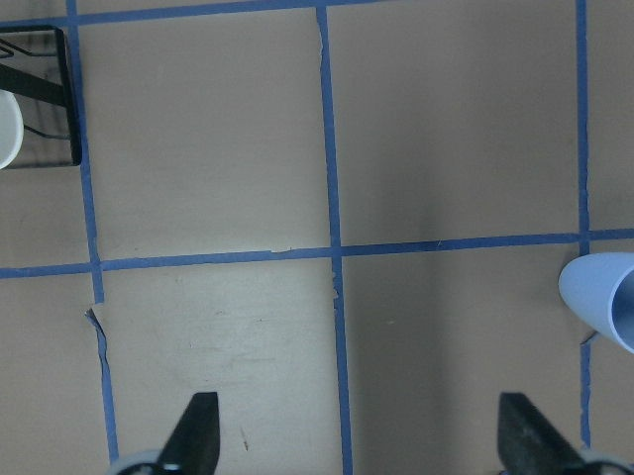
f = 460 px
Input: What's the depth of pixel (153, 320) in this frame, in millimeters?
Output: 462 millimeters.
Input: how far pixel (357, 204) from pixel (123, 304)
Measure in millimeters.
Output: 254 millimeters.
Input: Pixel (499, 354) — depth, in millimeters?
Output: 456 millimeters.
